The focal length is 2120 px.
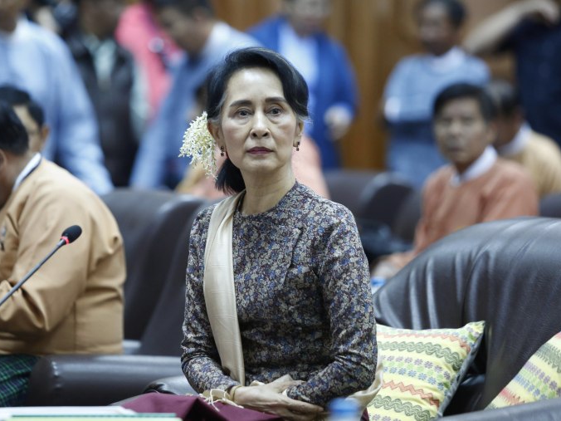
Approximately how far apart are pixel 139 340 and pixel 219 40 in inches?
143

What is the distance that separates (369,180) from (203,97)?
1.41 metres

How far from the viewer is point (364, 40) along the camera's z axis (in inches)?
556

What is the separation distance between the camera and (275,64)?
13.1 ft

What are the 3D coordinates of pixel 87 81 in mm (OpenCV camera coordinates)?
(-1028, -686, 11282)

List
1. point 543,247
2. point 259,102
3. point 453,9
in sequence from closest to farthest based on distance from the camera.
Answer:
point 259,102 < point 543,247 < point 453,9

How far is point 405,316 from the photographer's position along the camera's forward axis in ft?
16.7

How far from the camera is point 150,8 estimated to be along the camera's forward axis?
40.7 ft

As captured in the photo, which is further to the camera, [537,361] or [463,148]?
[463,148]

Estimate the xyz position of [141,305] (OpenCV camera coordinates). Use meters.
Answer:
(-0.45, 0.31, 6.82)

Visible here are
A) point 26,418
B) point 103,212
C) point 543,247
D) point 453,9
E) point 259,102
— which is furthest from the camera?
point 453,9

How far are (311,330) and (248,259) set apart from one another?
20 cm

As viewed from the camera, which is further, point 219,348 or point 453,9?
point 453,9

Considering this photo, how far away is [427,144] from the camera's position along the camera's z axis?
11.1 metres

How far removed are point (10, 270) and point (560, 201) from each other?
10.1ft

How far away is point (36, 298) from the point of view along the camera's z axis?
509 centimetres

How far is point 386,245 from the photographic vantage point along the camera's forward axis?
8.65 m

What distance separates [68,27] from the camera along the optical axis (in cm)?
1166

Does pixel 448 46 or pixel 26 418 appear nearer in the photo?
pixel 26 418

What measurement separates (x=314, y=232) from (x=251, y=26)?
33.0 feet

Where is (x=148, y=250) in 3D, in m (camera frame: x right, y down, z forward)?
(-0.43, 0.13, 6.87)

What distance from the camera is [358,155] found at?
47.7ft

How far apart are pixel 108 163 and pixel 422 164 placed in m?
1.68
